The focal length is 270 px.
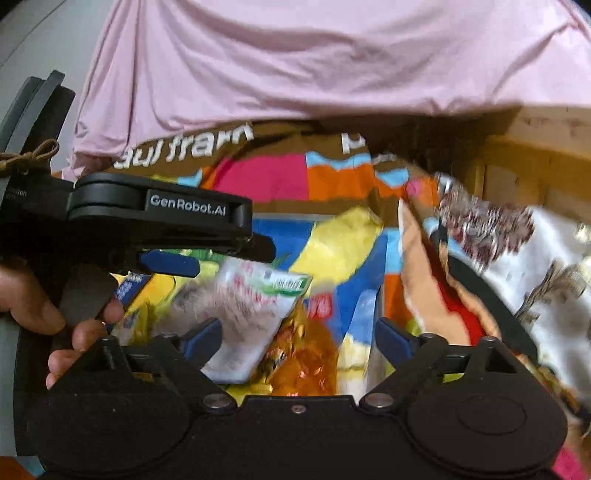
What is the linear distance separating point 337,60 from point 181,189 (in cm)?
47.1

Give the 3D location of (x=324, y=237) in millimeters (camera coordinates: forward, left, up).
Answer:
(324, -30, 20)

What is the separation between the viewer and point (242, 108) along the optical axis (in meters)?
0.514

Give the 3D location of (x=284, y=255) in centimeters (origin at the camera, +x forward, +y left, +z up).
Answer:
(32.5, 1.7, -0.2)

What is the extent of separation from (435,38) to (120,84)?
894 mm

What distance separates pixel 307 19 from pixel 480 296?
1.845 ft

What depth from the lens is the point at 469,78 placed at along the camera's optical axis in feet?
1.098

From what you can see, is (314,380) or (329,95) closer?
(314,380)

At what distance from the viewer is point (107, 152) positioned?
63.3cm

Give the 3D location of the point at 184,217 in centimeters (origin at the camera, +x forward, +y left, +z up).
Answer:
(9.9, 4.4, 1.4)

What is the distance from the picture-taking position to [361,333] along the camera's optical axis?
211mm

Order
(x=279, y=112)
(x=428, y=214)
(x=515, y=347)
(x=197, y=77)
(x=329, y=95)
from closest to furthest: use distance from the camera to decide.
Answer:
(x=515, y=347)
(x=428, y=214)
(x=329, y=95)
(x=279, y=112)
(x=197, y=77)

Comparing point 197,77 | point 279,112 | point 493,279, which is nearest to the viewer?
point 493,279

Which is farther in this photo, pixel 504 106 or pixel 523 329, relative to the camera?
pixel 504 106

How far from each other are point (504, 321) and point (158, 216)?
0.246 metres

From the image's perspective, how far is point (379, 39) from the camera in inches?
14.18

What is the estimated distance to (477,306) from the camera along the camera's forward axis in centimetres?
19.9

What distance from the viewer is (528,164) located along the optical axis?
0.936 feet

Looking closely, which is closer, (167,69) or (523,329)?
(523,329)

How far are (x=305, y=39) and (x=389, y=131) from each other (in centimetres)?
29.6

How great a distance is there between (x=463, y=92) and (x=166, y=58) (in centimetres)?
77.2

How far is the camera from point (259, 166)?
419 mm

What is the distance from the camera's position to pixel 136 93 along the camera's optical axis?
0.653 metres
